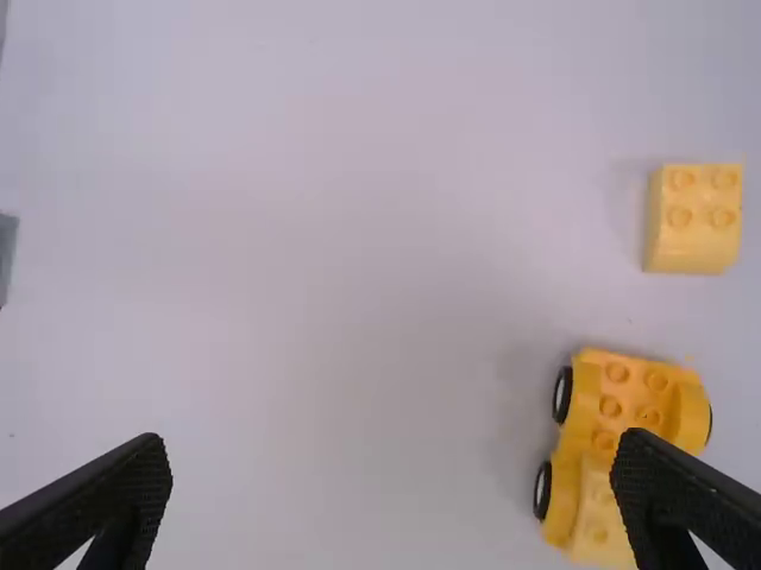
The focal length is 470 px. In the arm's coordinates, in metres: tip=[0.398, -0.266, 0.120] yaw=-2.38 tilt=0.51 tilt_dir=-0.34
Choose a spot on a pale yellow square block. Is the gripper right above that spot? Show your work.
Pale yellow square block: pixel (696, 198)
Spot straight below the gripper: (464, 355)
Offset right in the picture: about 0.099 m
Offset up in the picture: about 0.070 m
Picture right, in the arm's axes = (cos(yaw), sin(yaw)) = (cos(-2.38), sin(-2.38)) = (-0.724, -0.690)
Picture up, in the arm's axes = (-sin(yaw), cos(yaw)) = (0.690, -0.724)
Move = offset right * picture right + offset up * picture up = 0.099 * (-0.724, -0.690) + 0.070 * (0.690, -0.724) = (-0.023, -0.119) m
Goal = tip + move = (0.398, -0.266) + (-0.023, -0.119) = (0.375, -0.385) m
Distance to move = sqrt((-0.023)^2 + (-0.119)^2) = 0.121 m
Lined up (within 0.02 m)? 0.121 >= 0.02, so no
